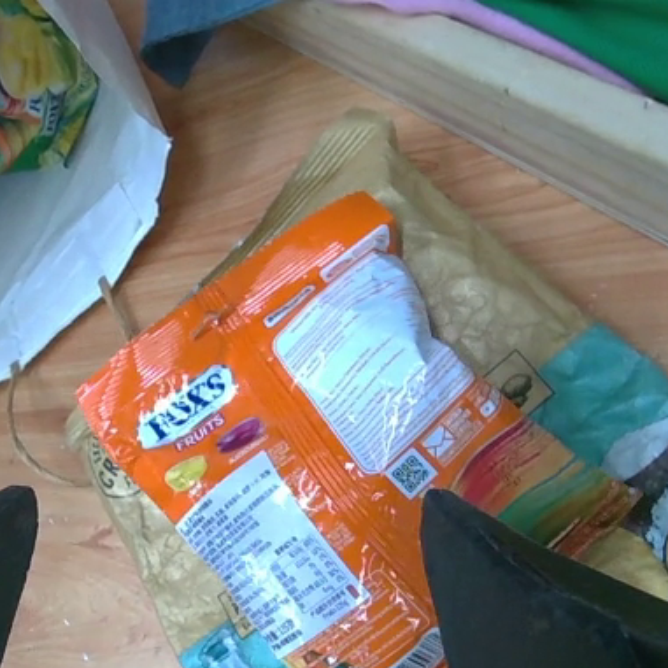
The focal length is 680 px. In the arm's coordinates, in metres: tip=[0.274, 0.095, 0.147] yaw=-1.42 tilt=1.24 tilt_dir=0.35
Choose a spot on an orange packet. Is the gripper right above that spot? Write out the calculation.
Orange packet: pixel (288, 412)
Going straight down, the gripper lands at: (357, 548)
Offset right in the picture: about -0.018 m
Offset up in the picture: about 0.045 m
Picture right, in the arm's axes = (cos(yaw), sin(yaw)) = (cos(-1.42), sin(-1.42)) = (0.150, -0.989)
Picture up, in the arm's axes = (-sin(yaw), cos(yaw)) = (0.989, 0.150)
Move = offset right * picture right + offset up * picture up = -0.018 * (0.150, -0.989) + 0.045 * (0.989, 0.150) = (0.042, 0.025) m
New position = tip + move = (0.274, 0.095) + (0.042, 0.025) = (0.316, 0.120) m
Distance to move = sqrt(0.042^2 + 0.025^2) = 0.049 m
Lined up (within 0.02 m)? 0.049 >= 0.02, so no
